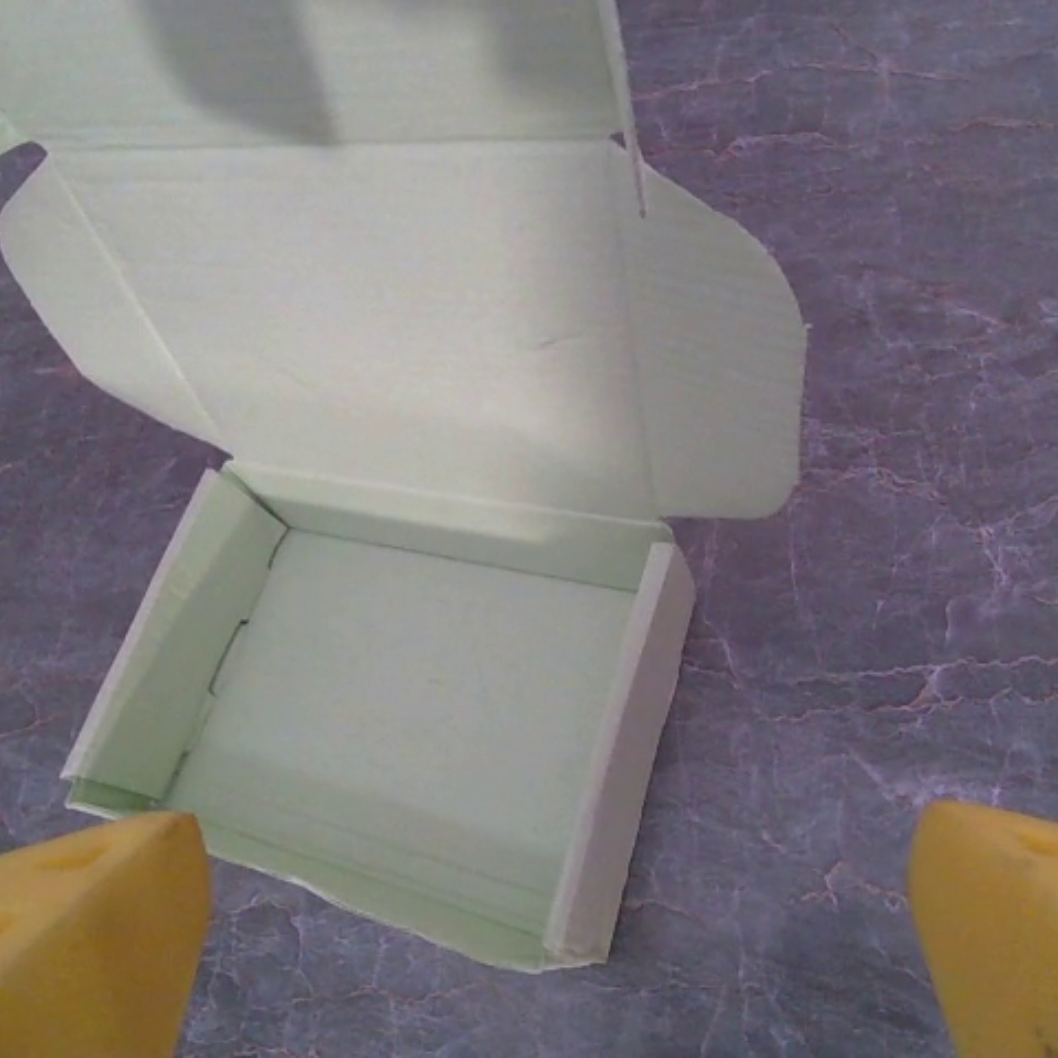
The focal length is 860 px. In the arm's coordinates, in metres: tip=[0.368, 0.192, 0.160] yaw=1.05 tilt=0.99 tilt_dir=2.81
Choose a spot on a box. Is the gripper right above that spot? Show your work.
Box: at (411, 684)
Where the gripper would land: (707, 936)
Gap right in the picture ≈ -0.083 m
Gap up in the picture ≈ 0.071 m
Picture right, in the arm's axes = (cos(yaw), sin(yaw)) = (cos(1.05), sin(1.05)) = (0.498, 0.867)
Picture up, in the arm's axes = (-sin(yaw), cos(yaw)) = (-0.867, 0.498)
Move = gap right × picture right + gap up × picture up = -0.083 × (0.498, 0.867) + 0.071 × (-0.867, 0.498) = (-0.103, -0.037) m
Target = tip + move = (0.368, 0.192) + (-0.103, -0.037) = (0.265, 0.155) m
Length of the move = √((-0.103)² + (-0.037)²) = 0.109 m
Lined up (within 0.02 m)? 0.109 ≥ 0.02, so no
